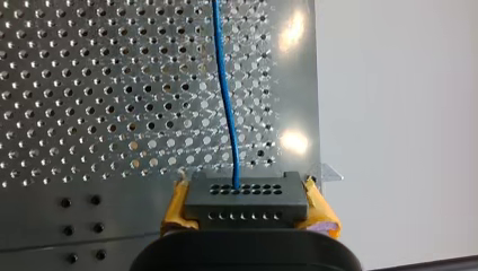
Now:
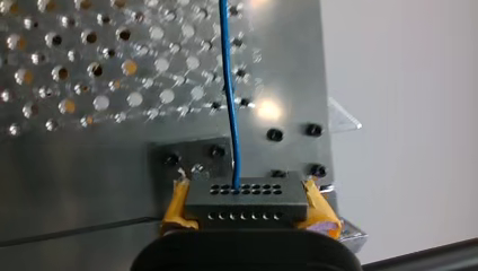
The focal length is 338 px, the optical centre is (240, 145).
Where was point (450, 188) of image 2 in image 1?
[410, 222]
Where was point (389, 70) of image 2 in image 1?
[364, 142]
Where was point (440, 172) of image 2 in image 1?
[402, 211]
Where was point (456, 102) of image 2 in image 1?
[412, 164]
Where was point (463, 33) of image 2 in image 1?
[416, 119]
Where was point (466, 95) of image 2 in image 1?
[420, 159]
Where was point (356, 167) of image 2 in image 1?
[342, 204]
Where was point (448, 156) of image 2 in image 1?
[408, 200]
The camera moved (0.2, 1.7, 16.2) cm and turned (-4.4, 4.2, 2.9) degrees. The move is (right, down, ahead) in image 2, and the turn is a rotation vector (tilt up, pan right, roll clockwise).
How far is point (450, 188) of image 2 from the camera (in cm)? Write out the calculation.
Match in image 1: (410, 222)
Lens distortion: small
Corrected for the turn = (410, 222) rotated by (4.4, -4.2, -2.9) degrees = (381, 185)
Disparity in x = 381 - 450 = -69 px
Pixels from centre = 381 - 240 = 141 px
Depth = (focal length * move right - pixels from centre * move ahead) / disparity = (338 * 0.2 - 141 * 16.2) / (-69) = (67.6 - 2284.2) / (-69) = -2216.6 / (-69) = 32.1 cm
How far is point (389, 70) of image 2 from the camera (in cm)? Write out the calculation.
Match in image 1: (364, 142)
Lens distortion: small
Corrected for the turn = (364, 142) rotated by (4.4, -4.2, -2.9) degrees = (336, 111)
Disparity in x = 336 - 389 = -53 px
Pixels from centre = 336 - 240 = 96 px
Depth = (focal length * move right - pixels from centre * move ahead) / disparity = (338 * 0.2 - 96 * 16.2) / (-53) = (67.6 - 1555.2) / (-53) = -1487.6 / (-53) = 28.1 cm
